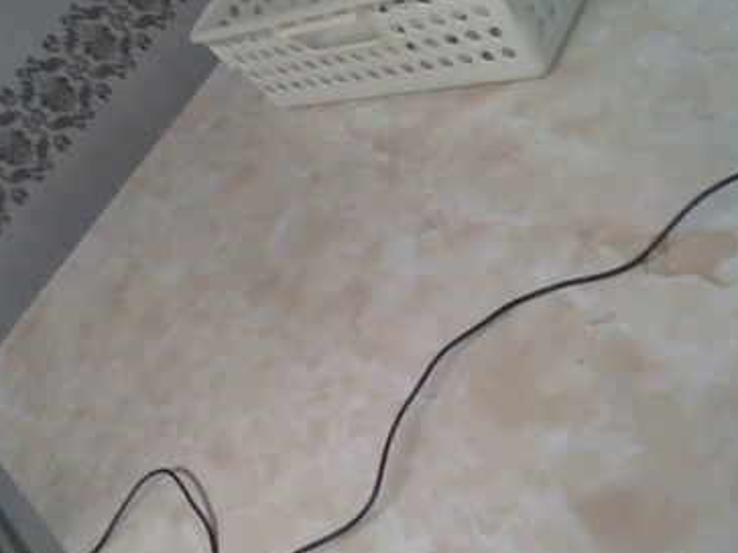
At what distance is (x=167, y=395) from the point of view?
0.48m

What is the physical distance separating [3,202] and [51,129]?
0.08 meters

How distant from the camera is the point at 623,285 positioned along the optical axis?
1.100ft

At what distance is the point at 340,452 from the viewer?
373mm

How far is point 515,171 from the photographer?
1.375 feet

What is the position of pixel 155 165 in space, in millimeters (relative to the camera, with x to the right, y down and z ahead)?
(-177, -91, 688)

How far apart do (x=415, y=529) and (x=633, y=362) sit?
11.1 centimetres

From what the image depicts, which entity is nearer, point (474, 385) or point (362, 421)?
point (474, 385)

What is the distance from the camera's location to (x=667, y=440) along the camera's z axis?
28.1cm

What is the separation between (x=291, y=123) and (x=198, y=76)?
24.6 centimetres

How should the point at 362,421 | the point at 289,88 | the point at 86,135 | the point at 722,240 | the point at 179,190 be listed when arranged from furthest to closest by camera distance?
the point at 86,135
the point at 179,190
the point at 289,88
the point at 362,421
the point at 722,240

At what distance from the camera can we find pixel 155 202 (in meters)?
0.65

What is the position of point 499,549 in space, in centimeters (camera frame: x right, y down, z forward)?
(5.0, 10.4, 29.4)

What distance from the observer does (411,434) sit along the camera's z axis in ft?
1.16

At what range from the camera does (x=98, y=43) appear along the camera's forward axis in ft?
2.41

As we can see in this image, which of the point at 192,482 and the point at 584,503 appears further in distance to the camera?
the point at 192,482

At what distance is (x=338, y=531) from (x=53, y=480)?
0.804 ft

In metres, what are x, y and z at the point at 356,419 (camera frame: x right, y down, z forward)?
(-0.006, 0.069, 0.379)

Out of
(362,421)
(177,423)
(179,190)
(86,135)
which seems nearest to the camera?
(362,421)

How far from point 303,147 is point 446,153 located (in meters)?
0.13

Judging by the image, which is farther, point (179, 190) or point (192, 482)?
point (179, 190)

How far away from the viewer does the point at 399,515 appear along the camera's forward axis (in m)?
0.33

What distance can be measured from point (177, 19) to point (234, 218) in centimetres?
30.3
